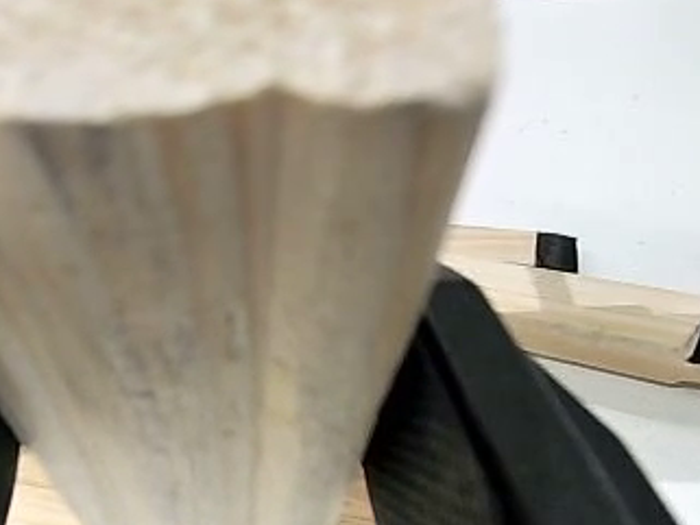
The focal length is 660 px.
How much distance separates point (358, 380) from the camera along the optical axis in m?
0.065

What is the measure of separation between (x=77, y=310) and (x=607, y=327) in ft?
0.848

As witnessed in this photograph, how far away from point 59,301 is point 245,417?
2.2 cm

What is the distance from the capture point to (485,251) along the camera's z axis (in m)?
0.326

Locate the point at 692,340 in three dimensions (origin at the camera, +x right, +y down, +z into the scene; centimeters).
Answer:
(12.4, 2.9, 27.4)

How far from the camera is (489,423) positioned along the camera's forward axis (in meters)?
0.061

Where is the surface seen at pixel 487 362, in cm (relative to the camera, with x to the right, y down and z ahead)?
(1.3, 0.9, 6.6)

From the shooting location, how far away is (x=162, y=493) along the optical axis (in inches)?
3.14

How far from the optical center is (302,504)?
8.3 cm

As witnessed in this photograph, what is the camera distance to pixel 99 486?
0.261ft

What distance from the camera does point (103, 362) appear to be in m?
0.060

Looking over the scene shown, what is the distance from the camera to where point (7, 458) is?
7.1 centimetres

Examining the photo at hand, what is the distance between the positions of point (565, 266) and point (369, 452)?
10.06 inches

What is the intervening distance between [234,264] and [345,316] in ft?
0.037

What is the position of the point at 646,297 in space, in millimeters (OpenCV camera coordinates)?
(115, 13, 288)

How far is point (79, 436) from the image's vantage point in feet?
0.230
